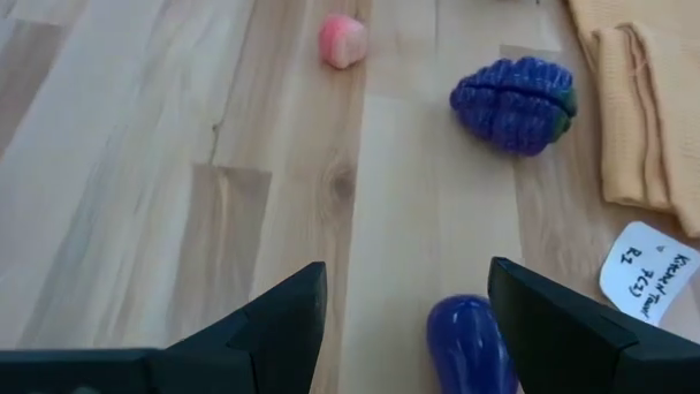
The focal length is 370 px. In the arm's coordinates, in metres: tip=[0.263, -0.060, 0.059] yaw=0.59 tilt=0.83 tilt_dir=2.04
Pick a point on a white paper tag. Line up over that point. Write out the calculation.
White paper tag: pixel (651, 265)
Where the gripper would land: (375, 321)
Error right in the image ≈ 0.141 m
Error up in the image ≈ 0.029 m
Image right, in the arm's axes = (cos(yaw), sin(yaw)) = (cos(0.59), sin(0.59)) = (0.831, 0.556)
Image up, in the arm's axes = (-sin(yaw), cos(yaw)) = (-0.556, 0.831)
Move = error right × image right + error up × image up = 0.141 × (0.831, 0.556) + 0.029 × (-0.556, 0.831) = (0.101, 0.102) m
Target = tip + move = (0.263, -0.060) + (0.101, 0.102) = (0.364, 0.042) m
Length of the move = √(0.101² + 0.102²) = 0.144 m
Lined up before moving (within 0.02 m)? 0.144 ≥ 0.02, so no
